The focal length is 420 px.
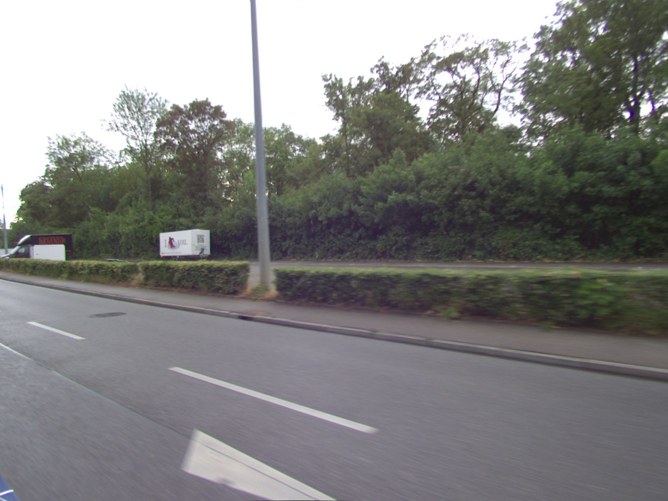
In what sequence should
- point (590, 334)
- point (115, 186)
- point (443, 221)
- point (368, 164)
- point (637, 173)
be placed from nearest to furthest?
point (590, 334), point (637, 173), point (443, 221), point (368, 164), point (115, 186)

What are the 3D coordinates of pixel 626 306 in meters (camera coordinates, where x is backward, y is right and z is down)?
(-6.42, 4.23, 0.79)

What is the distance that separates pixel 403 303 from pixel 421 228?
1975 cm

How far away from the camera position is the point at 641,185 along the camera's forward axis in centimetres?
1907

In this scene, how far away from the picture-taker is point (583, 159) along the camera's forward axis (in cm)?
2105

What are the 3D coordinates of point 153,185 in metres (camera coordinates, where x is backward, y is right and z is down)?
(-51.16, -22.87, -7.99)

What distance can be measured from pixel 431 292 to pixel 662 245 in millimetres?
17109

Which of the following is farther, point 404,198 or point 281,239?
point 281,239

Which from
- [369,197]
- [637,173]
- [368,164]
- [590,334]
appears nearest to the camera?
[590,334]

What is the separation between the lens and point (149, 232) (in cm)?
4321

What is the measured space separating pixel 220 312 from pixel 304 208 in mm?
21908

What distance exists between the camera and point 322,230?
103 ft

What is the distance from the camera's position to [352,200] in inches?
1139

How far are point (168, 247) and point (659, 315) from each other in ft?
134

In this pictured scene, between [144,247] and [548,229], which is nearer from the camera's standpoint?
[548,229]

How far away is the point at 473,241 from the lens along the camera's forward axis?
2519 centimetres

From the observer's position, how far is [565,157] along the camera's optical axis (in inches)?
859

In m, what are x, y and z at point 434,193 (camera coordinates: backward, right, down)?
(-24.81, 5.79, -3.25)

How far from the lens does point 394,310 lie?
28.3ft

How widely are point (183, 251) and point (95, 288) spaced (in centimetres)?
2399

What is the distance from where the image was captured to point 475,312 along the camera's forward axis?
7.93 meters

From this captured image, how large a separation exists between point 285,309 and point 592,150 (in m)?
19.6

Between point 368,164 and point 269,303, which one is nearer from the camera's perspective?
point 269,303
